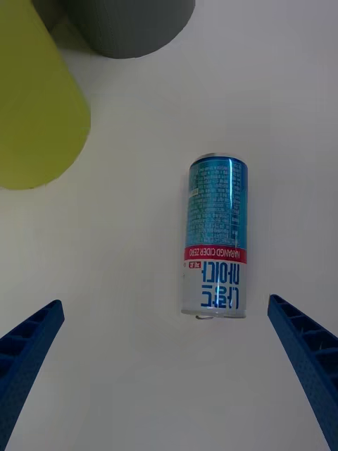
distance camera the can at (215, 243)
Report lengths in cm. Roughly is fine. 21 cm
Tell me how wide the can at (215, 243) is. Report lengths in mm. 49 mm
